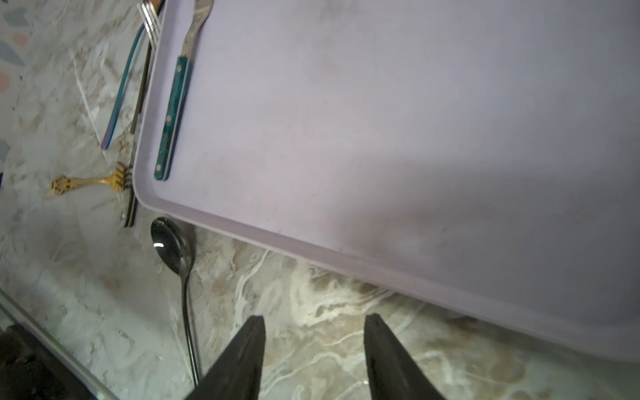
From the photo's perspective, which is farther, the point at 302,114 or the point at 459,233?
the point at 302,114

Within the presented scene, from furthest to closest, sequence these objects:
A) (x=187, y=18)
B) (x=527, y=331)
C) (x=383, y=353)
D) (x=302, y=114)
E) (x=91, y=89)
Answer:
(x=91, y=89) > (x=187, y=18) > (x=302, y=114) > (x=527, y=331) > (x=383, y=353)

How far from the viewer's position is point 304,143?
17.2cm

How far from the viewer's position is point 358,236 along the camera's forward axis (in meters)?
0.15

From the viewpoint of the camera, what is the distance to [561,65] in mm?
119

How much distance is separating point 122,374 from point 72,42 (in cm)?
42.5

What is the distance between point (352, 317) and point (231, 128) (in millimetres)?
173

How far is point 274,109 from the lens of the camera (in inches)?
7.26

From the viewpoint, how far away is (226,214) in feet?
0.64

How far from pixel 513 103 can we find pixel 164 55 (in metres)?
0.30

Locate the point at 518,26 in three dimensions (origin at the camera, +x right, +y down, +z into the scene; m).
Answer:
(0.116, -0.092, 0.128)

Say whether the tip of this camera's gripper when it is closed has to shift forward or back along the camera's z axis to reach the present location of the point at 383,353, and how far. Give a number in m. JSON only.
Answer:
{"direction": "back", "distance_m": 0.023}

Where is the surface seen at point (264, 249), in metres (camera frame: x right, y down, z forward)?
(-0.041, 0.038, 0.180)

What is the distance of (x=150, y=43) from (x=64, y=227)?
25.0 cm

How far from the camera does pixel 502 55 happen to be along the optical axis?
12.9cm

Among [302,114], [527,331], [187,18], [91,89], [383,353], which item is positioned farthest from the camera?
[91,89]

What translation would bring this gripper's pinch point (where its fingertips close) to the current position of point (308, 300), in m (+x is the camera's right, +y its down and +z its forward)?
(-0.006, 0.018, 0.068)

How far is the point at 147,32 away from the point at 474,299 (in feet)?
1.30

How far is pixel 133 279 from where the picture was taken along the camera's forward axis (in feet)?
0.78

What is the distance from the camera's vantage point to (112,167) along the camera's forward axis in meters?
0.27

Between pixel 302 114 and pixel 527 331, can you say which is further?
pixel 302 114

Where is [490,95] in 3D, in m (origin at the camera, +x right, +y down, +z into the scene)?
(0.102, -0.056, 0.130)

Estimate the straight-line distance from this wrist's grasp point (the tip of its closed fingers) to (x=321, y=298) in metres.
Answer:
0.07

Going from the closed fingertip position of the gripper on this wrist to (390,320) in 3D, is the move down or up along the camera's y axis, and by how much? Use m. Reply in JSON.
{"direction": "down", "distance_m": 0.021}

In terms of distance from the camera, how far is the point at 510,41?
0.421ft

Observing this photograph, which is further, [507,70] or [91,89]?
[91,89]

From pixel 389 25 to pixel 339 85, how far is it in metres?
0.05
